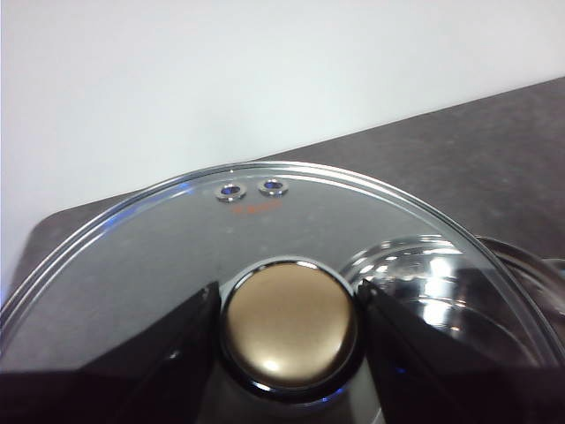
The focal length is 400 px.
[request] What distance separates point (x=172, y=53) from the camera, in m?
[reply] 0.722
[request] I want to know how far point (x=493, y=181) is from the camera. Use m.
[reply] 0.708
[request] Hey, which is nearer the camera, point (x=242, y=113) or point (x=267, y=217)?
[reply] point (x=267, y=217)
[request] If you measured from the camera, would point (x=329, y=146) or point (x=522, y=212) be closer?
[reply] point (x=522, y=212)
